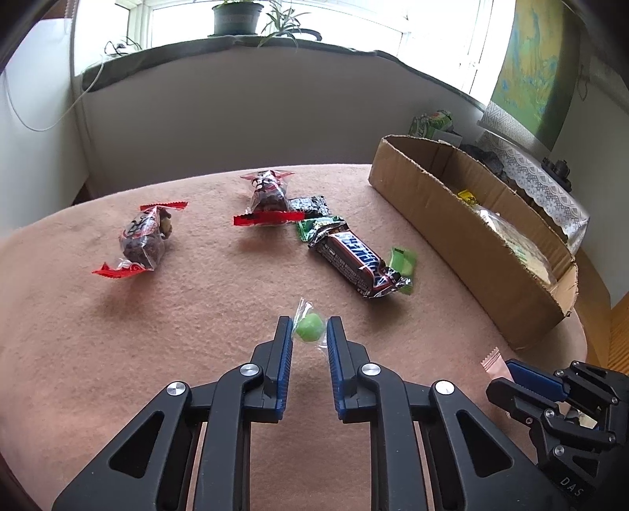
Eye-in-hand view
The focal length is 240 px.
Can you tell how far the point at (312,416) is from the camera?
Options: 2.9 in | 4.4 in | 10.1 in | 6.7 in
4.4 in
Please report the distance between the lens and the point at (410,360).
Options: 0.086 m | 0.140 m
0.140 m
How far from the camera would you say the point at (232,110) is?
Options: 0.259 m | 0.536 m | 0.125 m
0.536 m
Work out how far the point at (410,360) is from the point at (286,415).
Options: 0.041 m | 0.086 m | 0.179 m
0.086 m
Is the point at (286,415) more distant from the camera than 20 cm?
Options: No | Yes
No
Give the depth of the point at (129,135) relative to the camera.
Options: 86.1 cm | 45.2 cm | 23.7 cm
45.2 cm
